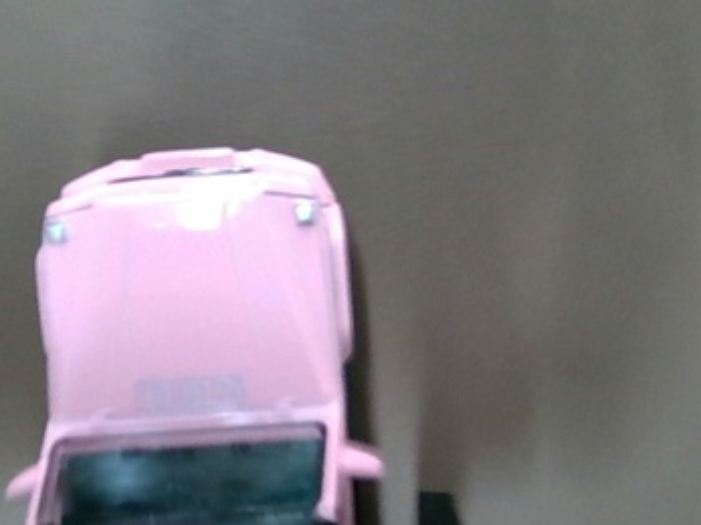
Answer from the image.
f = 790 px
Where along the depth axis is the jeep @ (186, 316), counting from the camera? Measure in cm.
About 11.8 centimetres.
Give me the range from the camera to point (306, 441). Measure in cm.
About 11.8 centimetres.
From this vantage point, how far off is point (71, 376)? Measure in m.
About 0.119 metres.
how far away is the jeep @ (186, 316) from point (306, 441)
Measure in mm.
About 26 millimetres.
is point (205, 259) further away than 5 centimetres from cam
Yes.
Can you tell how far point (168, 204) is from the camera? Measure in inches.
About 4.7 inches.
